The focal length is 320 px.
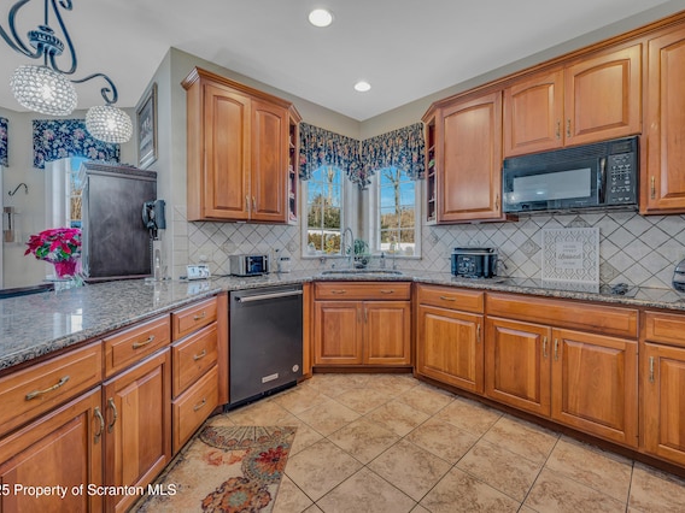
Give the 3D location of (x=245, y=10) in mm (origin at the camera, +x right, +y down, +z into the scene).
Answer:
(-642, -1640, 2150)

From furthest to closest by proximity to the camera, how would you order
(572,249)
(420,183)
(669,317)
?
(420,183)
(572,249)
(669,317)

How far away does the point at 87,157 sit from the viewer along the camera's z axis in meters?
3.55

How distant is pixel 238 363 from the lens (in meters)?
2.32

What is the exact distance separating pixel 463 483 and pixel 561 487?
1.58 feet

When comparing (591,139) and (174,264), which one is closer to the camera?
(591,139)

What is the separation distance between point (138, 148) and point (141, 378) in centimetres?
285

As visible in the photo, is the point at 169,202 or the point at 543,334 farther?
the point at 169,202

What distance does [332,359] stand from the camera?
292cm

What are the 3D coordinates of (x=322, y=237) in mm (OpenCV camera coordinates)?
(-227, -220, 3761)

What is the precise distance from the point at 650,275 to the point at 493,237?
42.8 inches

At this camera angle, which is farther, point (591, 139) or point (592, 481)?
point (591, 139)

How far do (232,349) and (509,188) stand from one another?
2.38 m

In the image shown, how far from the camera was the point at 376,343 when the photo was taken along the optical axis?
9.48 feet

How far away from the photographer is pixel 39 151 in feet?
11.3

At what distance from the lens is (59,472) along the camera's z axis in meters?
1.08

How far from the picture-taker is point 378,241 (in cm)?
392

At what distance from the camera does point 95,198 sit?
2.53 m

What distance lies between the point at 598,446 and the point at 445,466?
0.98m

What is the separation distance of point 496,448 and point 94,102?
189 inches

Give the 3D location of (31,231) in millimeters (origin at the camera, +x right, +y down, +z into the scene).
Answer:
(-3312, -265, 3529)

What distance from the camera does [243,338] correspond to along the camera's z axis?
2.34 meters

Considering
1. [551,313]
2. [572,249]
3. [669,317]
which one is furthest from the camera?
[572,249]
